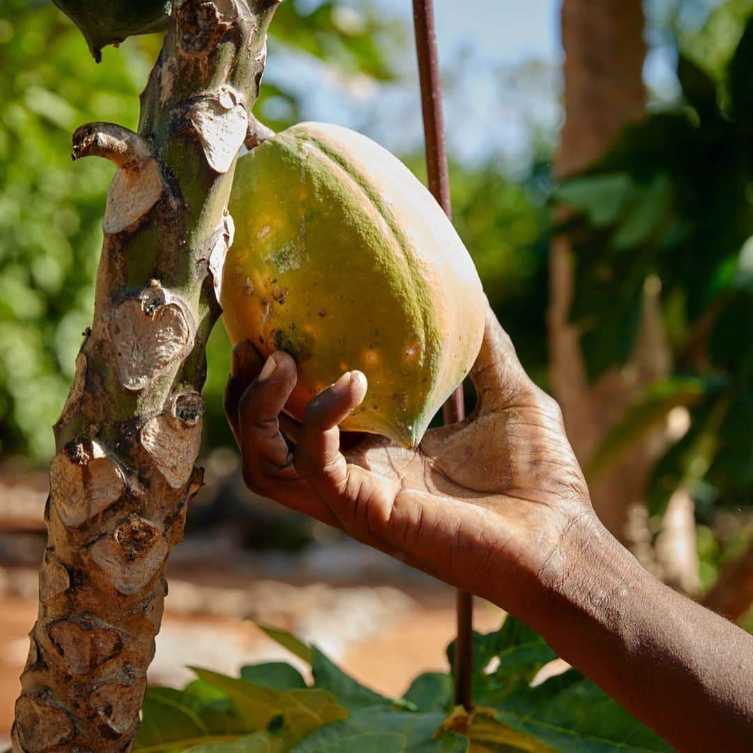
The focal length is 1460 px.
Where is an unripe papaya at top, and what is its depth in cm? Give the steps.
Position in the image: (351, 276)
Endpoints: (268, 141), (435, 412)
Span in pixels = sqrt((435 - 268)**2 + (412 - 141)**2) = 318 px
True span ~ 13.5 cm
Distance from the camera = focal length * true span / span in pixels = 1460 * 13.5 / 318 = 62.0 cm
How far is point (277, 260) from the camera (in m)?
0.611
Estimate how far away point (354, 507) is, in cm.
61.8
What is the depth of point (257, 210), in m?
0.622
